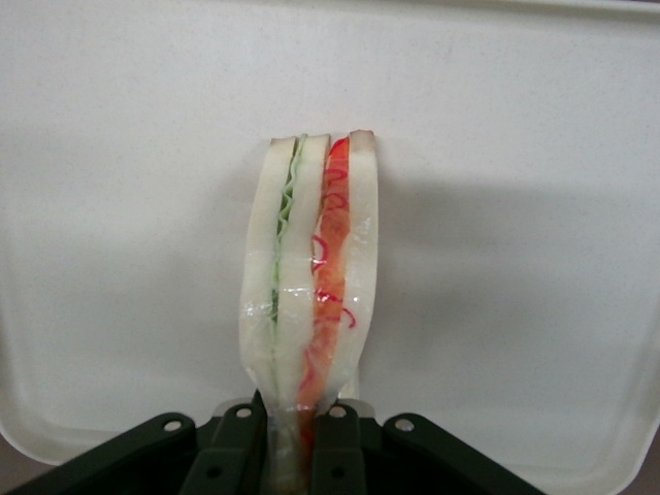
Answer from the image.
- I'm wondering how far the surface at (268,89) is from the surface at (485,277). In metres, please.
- 0.141 metres
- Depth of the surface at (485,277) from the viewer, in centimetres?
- 20.7 centimetres
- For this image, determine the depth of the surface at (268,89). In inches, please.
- 7.1 inches
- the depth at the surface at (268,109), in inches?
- 7.2 inches
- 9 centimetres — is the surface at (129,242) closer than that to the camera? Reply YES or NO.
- NO
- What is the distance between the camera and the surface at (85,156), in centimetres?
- 19.2 centimetres
